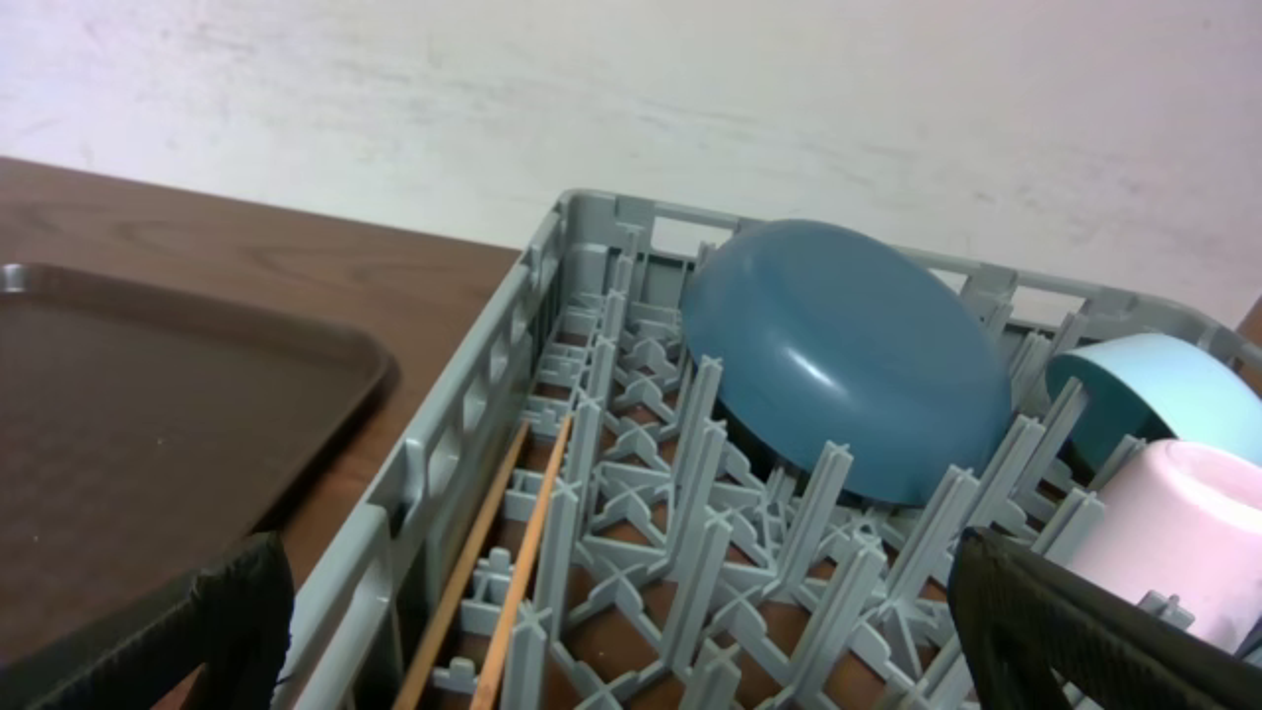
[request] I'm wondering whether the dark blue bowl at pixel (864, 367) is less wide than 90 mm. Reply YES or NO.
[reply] NO.
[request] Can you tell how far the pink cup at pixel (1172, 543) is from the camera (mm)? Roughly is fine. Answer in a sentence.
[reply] In camera coordinates, the pink cup at pixel (1172, 543) has a depth of 255 mm.
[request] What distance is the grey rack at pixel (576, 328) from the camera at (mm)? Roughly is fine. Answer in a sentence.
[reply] Relative to the camera, the grey rack at pixel (576, 328) sits at a depth of 492 mm.
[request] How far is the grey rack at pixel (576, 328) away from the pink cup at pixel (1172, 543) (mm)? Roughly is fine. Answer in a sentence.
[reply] The actual distance between the grey rack at pixel (576, 328) and the pink cup at pixel (1172, 543) is close to 362 mm.
